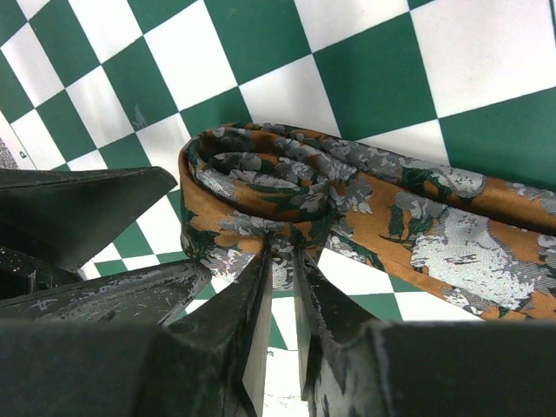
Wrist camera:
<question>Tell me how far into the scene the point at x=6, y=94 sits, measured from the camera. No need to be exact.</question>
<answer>Approx. 24 centimetres</answer>
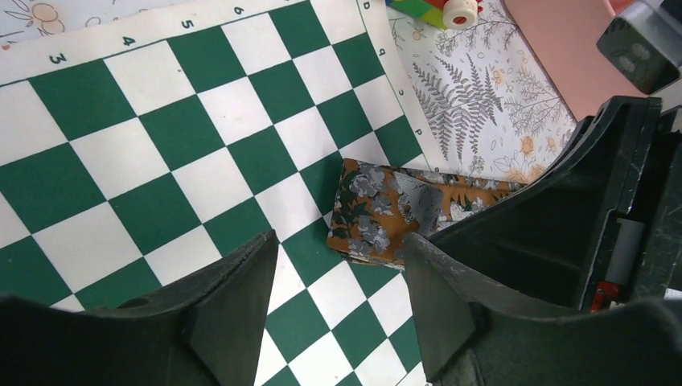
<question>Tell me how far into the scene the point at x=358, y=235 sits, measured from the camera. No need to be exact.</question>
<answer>Approx. 22 centimetres</answer>
